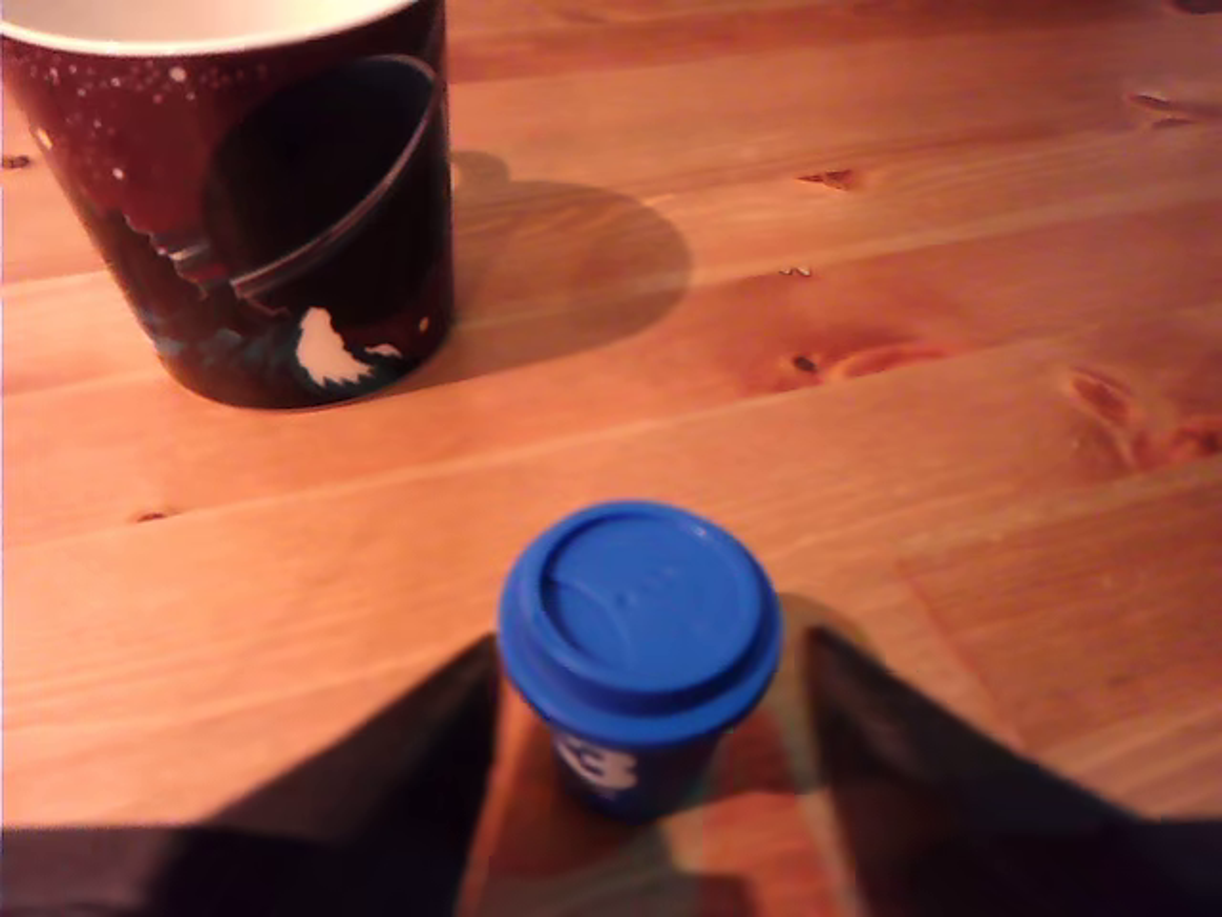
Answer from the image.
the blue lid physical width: 3.5 cm
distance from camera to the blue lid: 10.6 cm
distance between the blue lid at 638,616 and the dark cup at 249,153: 10.3 cm
